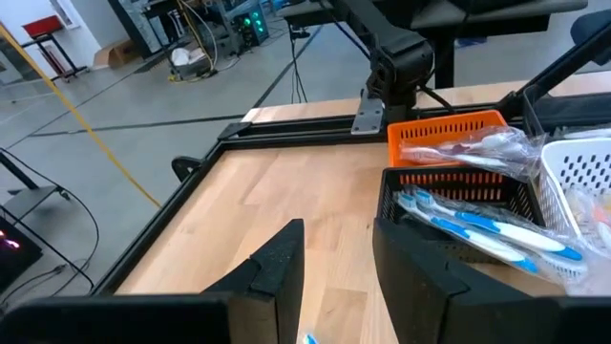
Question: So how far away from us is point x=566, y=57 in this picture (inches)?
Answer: around 15.2 inches

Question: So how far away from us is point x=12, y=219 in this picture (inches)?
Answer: around 83.1 inches

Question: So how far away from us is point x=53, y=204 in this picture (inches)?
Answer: around 97.6 inches

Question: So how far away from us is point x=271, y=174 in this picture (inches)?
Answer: around 21.5 inches

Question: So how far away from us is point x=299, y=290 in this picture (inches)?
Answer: around 3.6 inches

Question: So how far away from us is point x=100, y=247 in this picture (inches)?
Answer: around 74.8 inches

